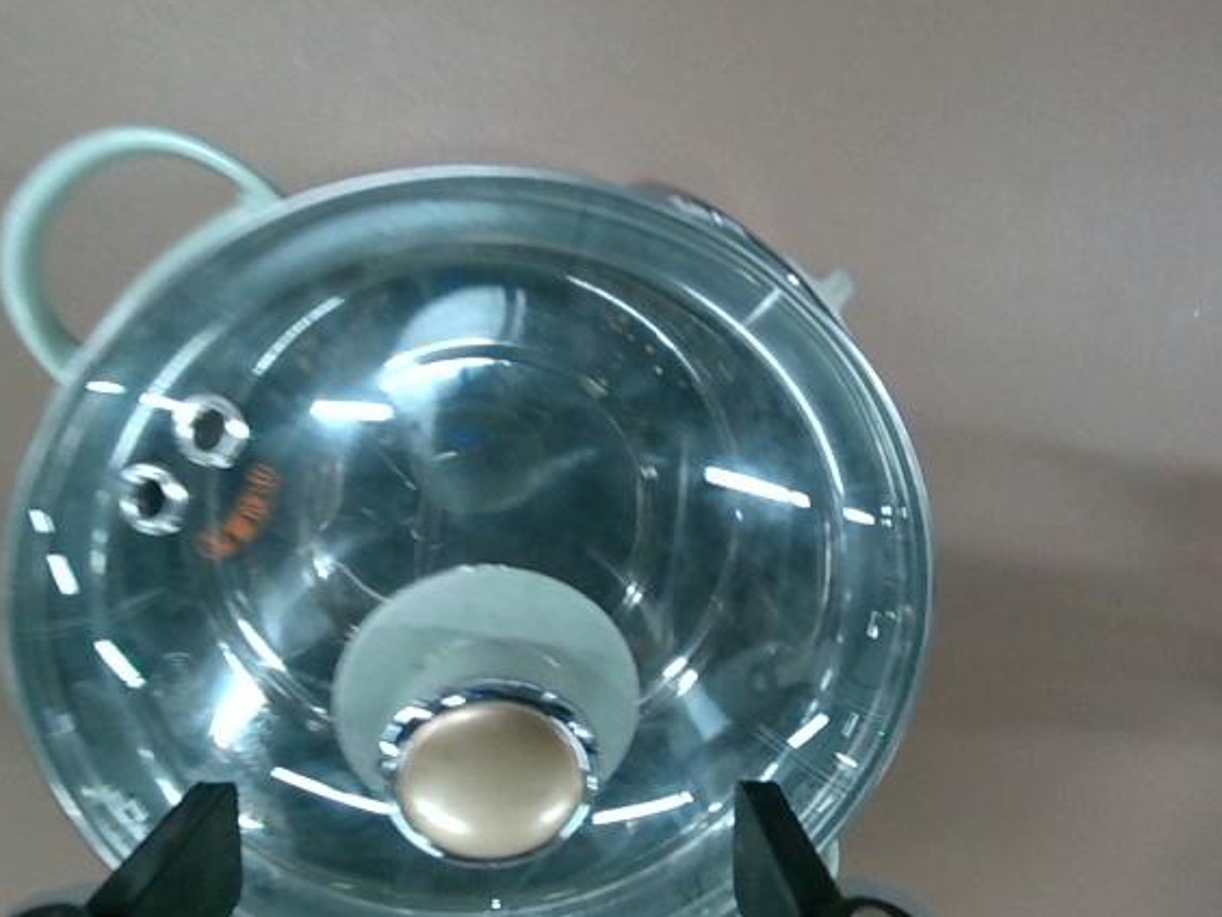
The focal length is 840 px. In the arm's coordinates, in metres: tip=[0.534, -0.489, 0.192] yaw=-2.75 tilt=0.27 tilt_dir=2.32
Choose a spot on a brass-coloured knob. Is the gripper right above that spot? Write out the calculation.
Brass-coloured knob: pixel (488, 768)
Spot straight below the gripper: (487, 777)
Offset right in the picture: about 0.000 m
Offset up in the picture: about 0.002 m
Picture right, in the arm's axes = (cos(yaw), sin(yaw)) = (cos(-2.75), sin(-2.75)) = (-0.924, -0.382)
Picture up, in the arm's axes = (-sin(yaw), cos(yaw)) = (0.382, -0.924)
Move = offset right * picture right + offset up * picture up = 0.000 * (-0.924, -0.382) + 0.002 * (0.382, -0.924) = (0.001, -0.002) m
Target = tip + move = (0.534, -0.489) + (0.001, -0.002) = (0.535, -0.491) m
Distance to move = sqrt(0.001^2 + (-0.002)^2) = 0.002 m
Lined up (within 0.02 m)? 0.002 < 0.02, so yes
